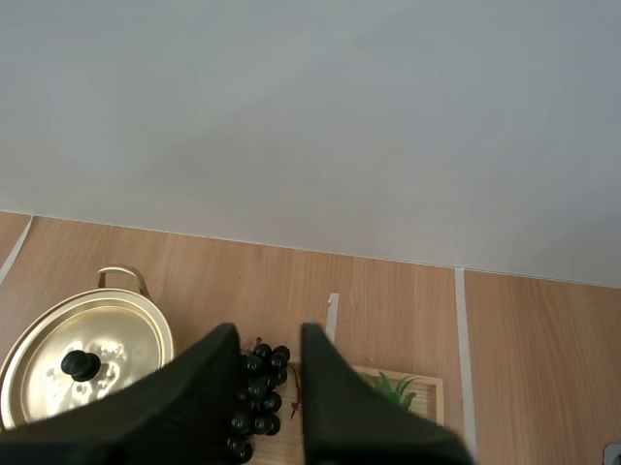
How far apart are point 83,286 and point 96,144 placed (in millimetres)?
212

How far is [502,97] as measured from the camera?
0.274 meters

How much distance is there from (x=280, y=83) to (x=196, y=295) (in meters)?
0.312

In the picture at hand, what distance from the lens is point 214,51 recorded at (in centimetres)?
27.7

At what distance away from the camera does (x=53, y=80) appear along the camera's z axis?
0.326 m

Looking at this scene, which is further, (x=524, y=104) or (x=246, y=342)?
(x=246, y=342)

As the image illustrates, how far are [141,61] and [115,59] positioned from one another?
21mm

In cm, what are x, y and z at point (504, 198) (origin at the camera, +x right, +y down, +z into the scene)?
(19.2, -3.9, 37.6)

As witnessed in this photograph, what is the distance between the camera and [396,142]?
0.332m

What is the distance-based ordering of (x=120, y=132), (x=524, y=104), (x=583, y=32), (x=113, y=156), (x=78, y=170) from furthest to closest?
(x=78, y=170) > (x=113, y=156) > (x=120, y=132) > (x=524, y=104) > (x=583, y=32)

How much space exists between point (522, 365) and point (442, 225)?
0.645 ft

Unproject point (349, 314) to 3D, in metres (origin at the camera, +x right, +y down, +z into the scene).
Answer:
(0.047, 0.100, 0.483)

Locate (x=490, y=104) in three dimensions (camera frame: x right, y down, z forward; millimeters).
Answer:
(134, -100, 281)

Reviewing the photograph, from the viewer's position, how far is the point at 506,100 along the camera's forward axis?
0.904 feet

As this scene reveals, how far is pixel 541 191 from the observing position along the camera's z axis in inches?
14.15

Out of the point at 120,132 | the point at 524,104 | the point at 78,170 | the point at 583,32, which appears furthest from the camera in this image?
the point at 78,170

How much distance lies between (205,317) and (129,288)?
0.376 ft

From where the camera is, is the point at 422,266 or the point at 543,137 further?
the point at 422,266

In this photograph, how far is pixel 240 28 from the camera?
10.13 inches

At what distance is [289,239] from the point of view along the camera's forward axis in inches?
20.34

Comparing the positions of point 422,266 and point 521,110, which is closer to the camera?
point 521,110

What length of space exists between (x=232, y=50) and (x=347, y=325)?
0.337 meters

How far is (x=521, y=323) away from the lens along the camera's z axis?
47.4 cm
